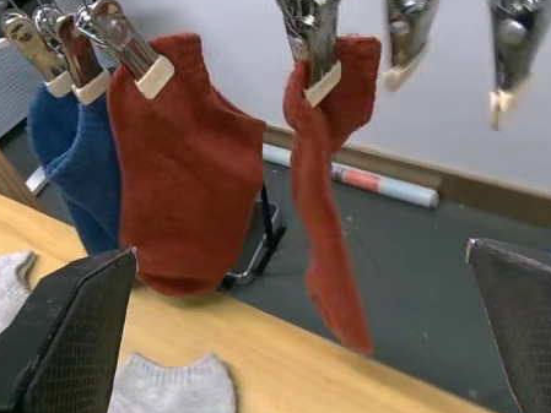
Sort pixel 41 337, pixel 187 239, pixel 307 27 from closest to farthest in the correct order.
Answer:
pixel 41 337, pixel 307 27, pixel 187 239

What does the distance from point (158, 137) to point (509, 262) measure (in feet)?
0.75

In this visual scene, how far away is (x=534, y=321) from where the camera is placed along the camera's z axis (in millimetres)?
81

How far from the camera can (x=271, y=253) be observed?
1098 mm

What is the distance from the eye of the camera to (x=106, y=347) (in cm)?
8.4

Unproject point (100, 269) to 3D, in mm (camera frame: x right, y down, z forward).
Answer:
(-31, 11, 83)

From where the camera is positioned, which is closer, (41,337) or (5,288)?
(41,337)

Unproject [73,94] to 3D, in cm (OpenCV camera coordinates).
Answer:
(-12.9, -7.1, 30.0)

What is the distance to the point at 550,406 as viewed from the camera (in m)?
0.08

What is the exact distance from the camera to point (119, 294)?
0.303ft

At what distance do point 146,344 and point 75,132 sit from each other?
6.61 inches

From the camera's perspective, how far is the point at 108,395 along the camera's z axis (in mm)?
86

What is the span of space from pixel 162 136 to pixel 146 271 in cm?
11.2

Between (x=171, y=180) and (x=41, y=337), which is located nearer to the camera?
(x=41, y=337)

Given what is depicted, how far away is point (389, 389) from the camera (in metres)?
0.32

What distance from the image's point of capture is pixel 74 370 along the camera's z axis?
0.07 metres

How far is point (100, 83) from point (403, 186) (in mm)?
994

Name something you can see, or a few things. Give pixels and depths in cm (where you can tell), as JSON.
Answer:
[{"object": "red socks", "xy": [192, 179], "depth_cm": 30.4}, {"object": "clips", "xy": [410, 1]}]
